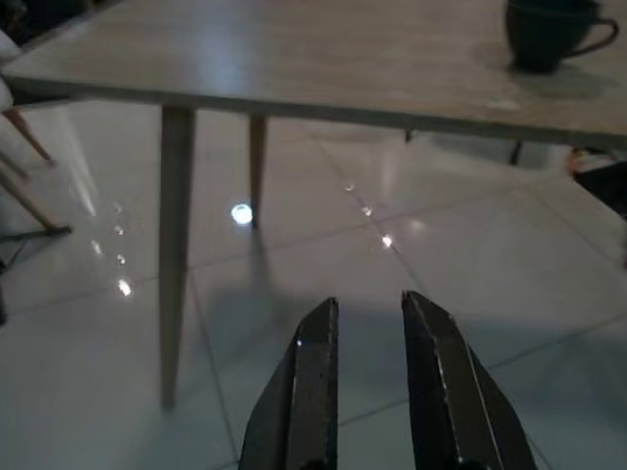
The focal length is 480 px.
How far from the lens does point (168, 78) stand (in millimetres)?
472

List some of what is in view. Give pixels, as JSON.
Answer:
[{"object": "mug", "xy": [547, 27]}]

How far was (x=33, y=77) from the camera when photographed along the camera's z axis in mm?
479

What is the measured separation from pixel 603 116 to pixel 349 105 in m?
0.228

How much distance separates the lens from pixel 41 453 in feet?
2.758

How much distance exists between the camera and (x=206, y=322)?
1043 millimetres

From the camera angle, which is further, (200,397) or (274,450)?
(200,397)

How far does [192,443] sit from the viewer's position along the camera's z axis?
84.3 centimetres

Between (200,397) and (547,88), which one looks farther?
(200,397)

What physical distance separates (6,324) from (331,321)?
116.1 cm

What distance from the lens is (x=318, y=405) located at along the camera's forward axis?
7.3 centimetres

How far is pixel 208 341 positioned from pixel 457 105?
0.749 metres

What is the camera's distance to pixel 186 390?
0.920m

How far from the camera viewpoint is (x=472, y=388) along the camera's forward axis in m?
0.074

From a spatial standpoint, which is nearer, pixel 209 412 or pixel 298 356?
pixel 298 356

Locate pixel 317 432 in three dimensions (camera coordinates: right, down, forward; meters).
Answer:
(0.001, 0.028, 0.068)

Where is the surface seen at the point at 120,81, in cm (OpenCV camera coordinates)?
(-18.2, -14.5, 46.9)

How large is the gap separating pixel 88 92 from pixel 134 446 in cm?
63.4
